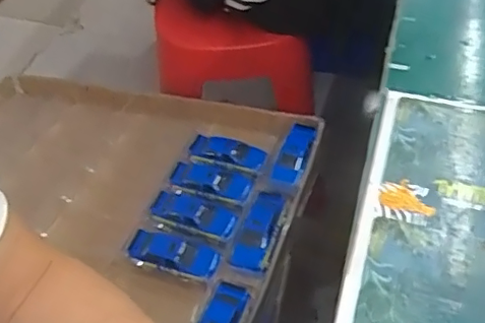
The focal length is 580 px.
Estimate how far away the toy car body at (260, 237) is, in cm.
82.4
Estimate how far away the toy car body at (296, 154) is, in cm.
92.0
